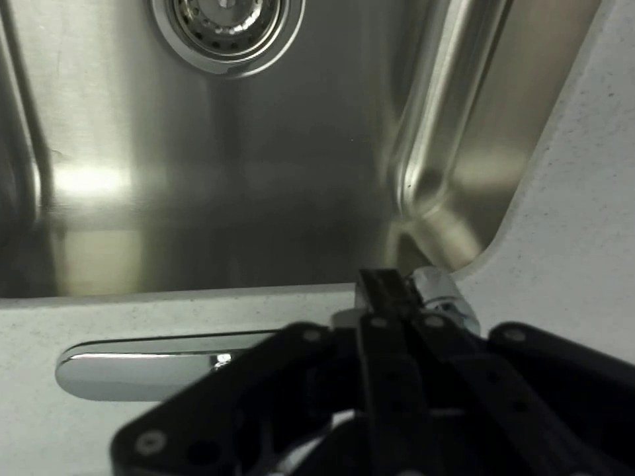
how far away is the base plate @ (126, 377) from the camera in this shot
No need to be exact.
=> 35 cm
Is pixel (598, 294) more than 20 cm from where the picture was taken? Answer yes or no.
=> Yes
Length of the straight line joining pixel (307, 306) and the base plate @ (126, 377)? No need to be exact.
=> 15 cm
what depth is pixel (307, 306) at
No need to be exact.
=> 36 cm
